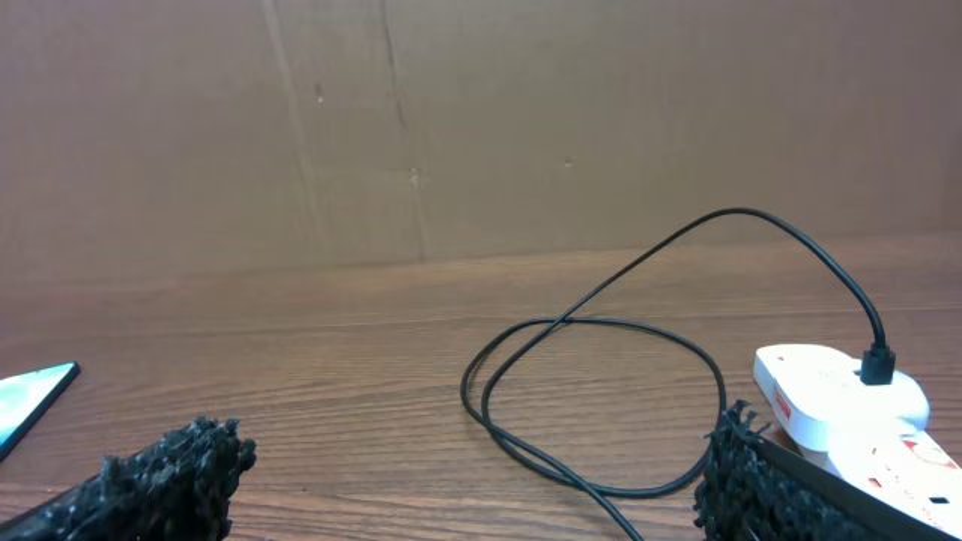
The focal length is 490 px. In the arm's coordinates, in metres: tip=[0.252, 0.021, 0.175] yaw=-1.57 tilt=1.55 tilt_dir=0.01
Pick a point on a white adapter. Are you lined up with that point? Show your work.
White adapter: pixel (857, 423)
Spot straight below the gripper: below the image
Offset right in the image ≈ 0.191 m
Offset up in the image ≈ 0.133 m
Image right, in the arm's axes = (cos(yaw), sin(yaw)) = (cos(-1.57), sin(-1.57)) = (0.001, -1.000)
Image up, in the arm's axes = (-sin(yaw), cos(yaw)) = (1.000, 0.001)
Move = offset right × image right + offset up × image up = 0.191 × (0.001, -1.000) + 0.133 × (1.000, 0.001) = (0.133, -0.191) m
New position = tip + move = (0.252, 0.021) + (0.133, -0.191) = (0.385, -0.170) m
Distance to move = √(0.133² + (-0.191)²) = 0.233 m
Lined up (within 0.02 m)? 0.233 ≥ 0.02, so no
